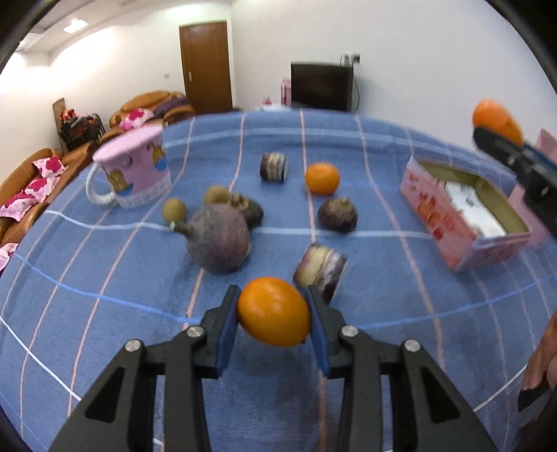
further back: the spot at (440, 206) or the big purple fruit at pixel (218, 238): spot at (440, 206)
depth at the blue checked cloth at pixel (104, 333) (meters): 0.113
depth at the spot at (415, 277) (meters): 0.151
